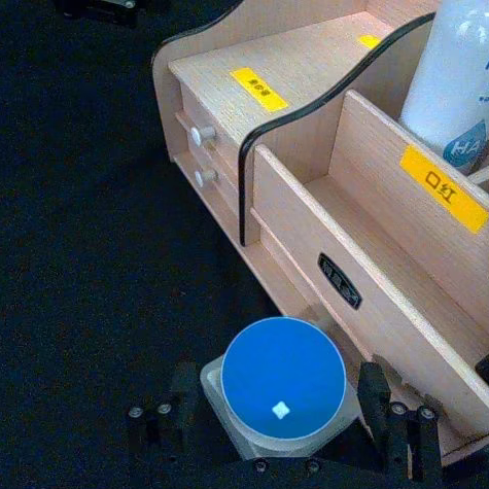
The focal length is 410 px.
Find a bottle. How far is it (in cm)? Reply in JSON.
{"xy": [484, 45], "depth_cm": 15.3}
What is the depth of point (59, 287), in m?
0.25
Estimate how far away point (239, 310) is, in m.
0.25
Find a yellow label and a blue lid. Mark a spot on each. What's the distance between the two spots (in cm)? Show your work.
Yellow label: pixel (452, 198), depth ≈ 18.0 cm
Blue lid: pixel (283, 376), depth ≈ 17.0 cm
Gap across the image ≈ 10.7 cm
Depth gap = 18.0 - 17.0 = 1.0 cm
Total distance = sqrt(gap across the image^2 + depth gap^2) = sqrt(10.7^2 + 1.0^2) = 10.7 cm
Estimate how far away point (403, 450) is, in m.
0.12
